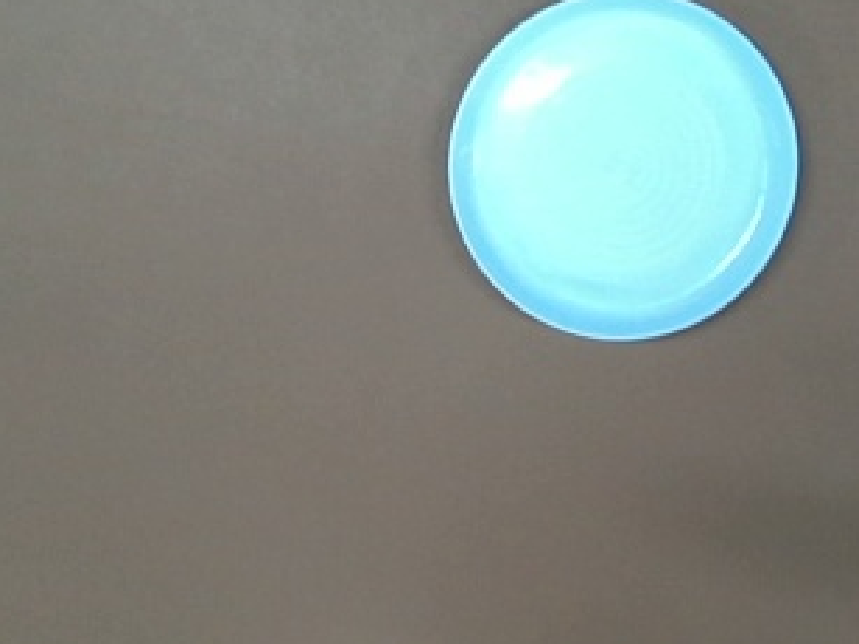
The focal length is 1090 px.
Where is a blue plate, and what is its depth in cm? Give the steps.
Pixel: (622, 166)
Endpoints: (499, 288), (746, 41)
Apparent span = √((746 - 499)² + (288 - 41)²) = 349 px
Physical span ≈ 18.5 cm
Depth = focal length × physical span / apparent span = 1090 × 18.5 / 349 = 57.8 cm
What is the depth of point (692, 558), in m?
0.625
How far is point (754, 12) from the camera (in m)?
0.575
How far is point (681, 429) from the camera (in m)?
0.615
